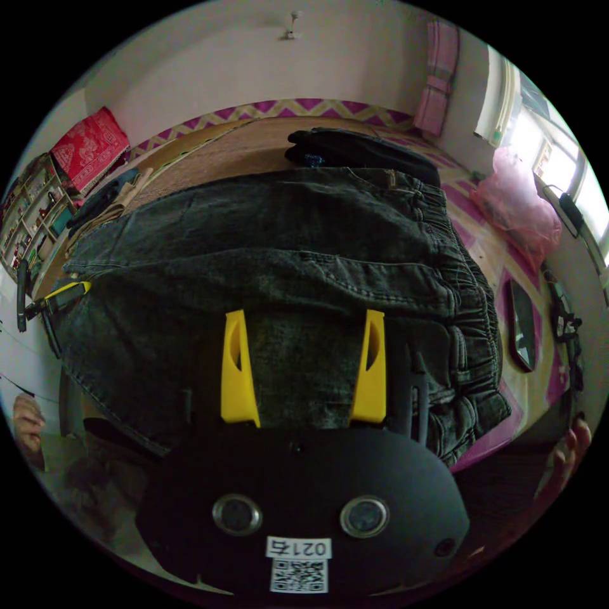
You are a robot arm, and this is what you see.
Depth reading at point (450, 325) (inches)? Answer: Approximately 7.2 inches.
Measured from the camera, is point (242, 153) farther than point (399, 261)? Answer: Yes.
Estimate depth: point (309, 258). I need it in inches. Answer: I'd say 8.7 inches.
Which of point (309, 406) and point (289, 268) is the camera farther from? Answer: That would be point (289, 268).
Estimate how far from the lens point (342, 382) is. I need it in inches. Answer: Approximately 7.3 inches.
